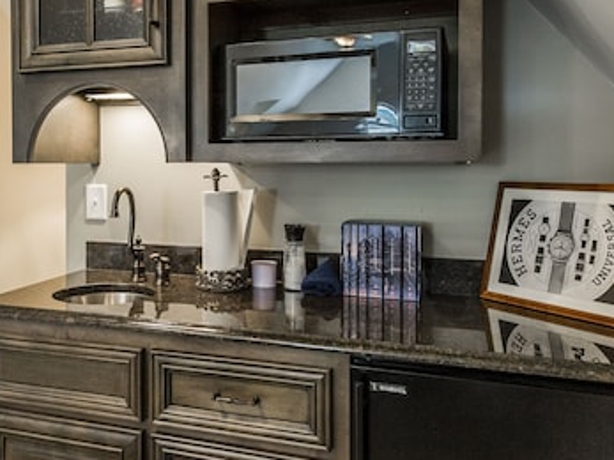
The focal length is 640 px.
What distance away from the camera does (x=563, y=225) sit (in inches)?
71.0

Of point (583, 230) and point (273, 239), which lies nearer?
point (583, 230)

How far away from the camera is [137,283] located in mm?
2106

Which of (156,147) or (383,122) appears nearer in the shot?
(383,122)

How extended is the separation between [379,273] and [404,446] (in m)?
0.58

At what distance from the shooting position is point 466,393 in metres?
1.46

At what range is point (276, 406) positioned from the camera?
1565 mm

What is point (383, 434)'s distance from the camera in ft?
4.97

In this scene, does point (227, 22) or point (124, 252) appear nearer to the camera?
point (227, 22)

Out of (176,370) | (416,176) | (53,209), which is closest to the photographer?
(176,370)

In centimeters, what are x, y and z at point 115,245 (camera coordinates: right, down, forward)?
(-71, 6, 232)

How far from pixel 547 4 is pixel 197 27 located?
0.98 meters

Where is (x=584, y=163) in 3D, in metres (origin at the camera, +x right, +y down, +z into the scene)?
(0.79, -0.20, 2.00)

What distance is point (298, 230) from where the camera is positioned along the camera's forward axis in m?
1.99

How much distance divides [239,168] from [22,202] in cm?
202

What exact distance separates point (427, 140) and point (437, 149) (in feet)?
0.12

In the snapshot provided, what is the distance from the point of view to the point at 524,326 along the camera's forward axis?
1.67m

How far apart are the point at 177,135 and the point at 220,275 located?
1.51 feet

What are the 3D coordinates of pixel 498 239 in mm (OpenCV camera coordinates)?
(535, 22, 1945)

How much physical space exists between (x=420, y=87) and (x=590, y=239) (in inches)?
22.5

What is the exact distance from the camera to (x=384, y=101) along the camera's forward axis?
1.72m

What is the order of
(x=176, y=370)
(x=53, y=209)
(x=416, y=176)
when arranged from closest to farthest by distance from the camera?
(x=176, y=370) < (x=416, y=176) < (x=53, y=209)

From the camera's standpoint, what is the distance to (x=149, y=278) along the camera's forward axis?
2.19 metres
